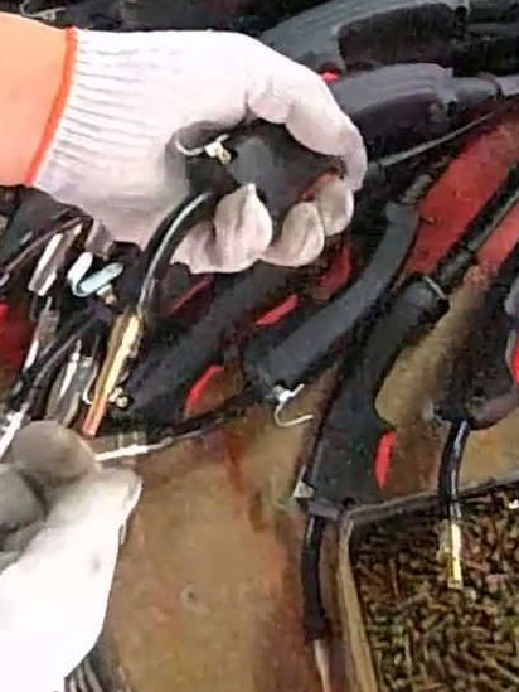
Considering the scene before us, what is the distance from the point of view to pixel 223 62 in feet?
1.198

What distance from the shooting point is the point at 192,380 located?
1.733 feet

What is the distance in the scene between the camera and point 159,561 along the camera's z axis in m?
0.554

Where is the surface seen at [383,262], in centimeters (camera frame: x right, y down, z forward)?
(8.1, -5.5, 55.5)

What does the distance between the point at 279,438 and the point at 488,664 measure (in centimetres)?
18.1

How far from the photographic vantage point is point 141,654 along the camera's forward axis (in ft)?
1.771

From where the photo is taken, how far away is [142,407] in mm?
516

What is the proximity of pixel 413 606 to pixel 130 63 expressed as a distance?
0.354 meters

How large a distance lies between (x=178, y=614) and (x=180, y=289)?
19.6 cm

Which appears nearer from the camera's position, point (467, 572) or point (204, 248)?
point (204, 248)

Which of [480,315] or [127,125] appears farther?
[480,315]

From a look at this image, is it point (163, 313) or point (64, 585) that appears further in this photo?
point (163, 313)

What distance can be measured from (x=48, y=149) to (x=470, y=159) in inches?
13.81

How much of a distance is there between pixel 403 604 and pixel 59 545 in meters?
0.267

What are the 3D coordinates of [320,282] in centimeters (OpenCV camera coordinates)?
(3.9, -4.1, 54.5)

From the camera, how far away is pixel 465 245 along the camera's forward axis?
0.570 meters

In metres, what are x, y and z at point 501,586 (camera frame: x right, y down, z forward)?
(0.145, 0.143, 0.516)

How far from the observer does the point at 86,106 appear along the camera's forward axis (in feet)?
1.164

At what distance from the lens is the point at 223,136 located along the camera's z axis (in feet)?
1.239

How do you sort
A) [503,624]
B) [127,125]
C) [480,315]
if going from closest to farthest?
[127,125] < [503,624] < [480,315]

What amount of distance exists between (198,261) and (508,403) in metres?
0.199

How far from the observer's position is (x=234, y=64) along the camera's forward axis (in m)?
0.366

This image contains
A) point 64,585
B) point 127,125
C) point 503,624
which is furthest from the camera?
point 503,624
